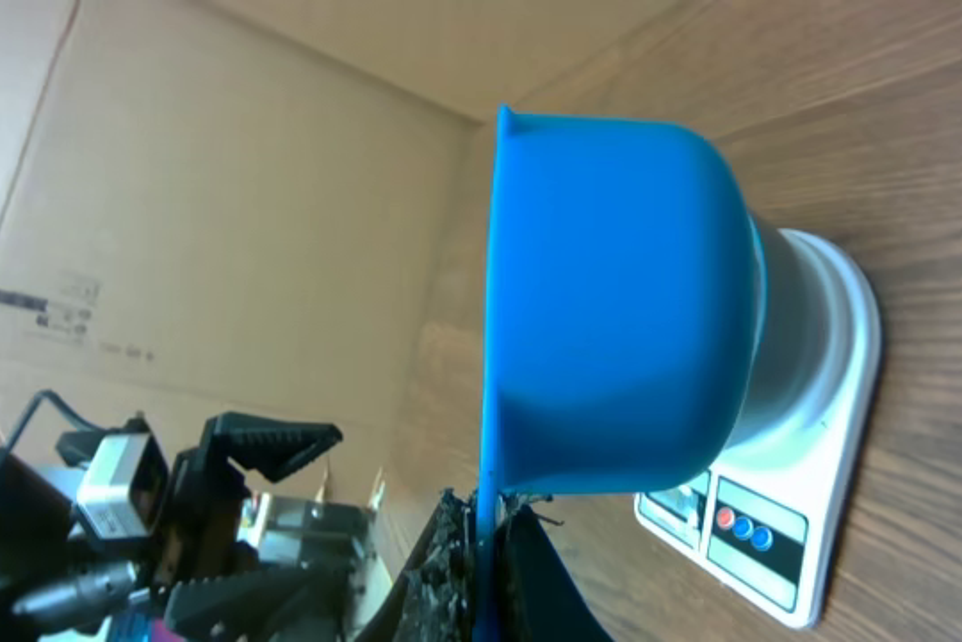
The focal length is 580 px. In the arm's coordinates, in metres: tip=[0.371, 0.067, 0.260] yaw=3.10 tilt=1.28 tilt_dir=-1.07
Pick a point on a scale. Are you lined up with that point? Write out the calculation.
Scale: at (750, 518)
Where the gripper would land if lowered vertically: right of the image
Offset right in the image ≈ -0.144 m
Offset up in the image ≈ 0.054 m
Image right, in the arm's axes = (cos(yaw), sin(yaw)) = (cos(3.10), sin(3.10)) = (-0.999, 0.042)
Image up, in the arm's axes = (-sin(yaw), cos(yaw)) = (-0.042, -0.999)
Move = offset right × image right + offset up × image up = -0.144 × (-0.999, 0.042) + 0.054 × (-0.042, -0.999) = (0.142, -0.060) m
Target = tip + move = (0.371, 0.067) + (0.142, -0.060) = (0.513, 0.007) m
Length of the move = √(0.142² + (-0.060)²) = 0.154 m
Lined up (within 0.02 m)? 0.154 ≥ 0.02, so no
